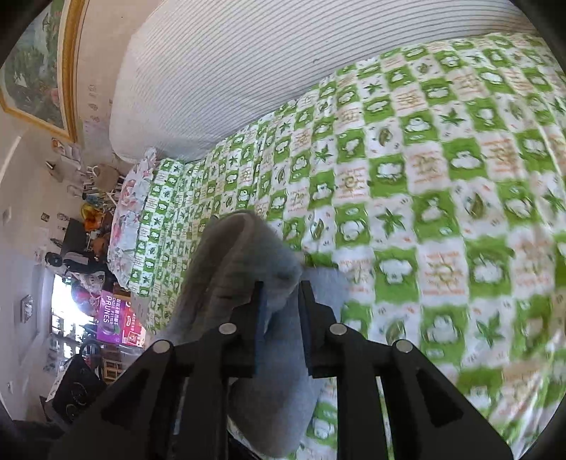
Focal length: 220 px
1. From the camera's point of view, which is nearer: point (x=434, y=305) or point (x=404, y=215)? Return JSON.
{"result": "point (x=434, y=305)"}
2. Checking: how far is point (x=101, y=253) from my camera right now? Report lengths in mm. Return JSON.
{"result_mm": 1607}
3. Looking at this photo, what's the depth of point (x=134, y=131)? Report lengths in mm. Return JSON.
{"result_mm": 575}
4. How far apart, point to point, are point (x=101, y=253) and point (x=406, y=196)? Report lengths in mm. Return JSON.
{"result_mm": 2385}
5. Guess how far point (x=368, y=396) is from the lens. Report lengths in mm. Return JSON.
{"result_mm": 45}
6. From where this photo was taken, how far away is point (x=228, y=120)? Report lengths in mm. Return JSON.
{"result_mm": 507}
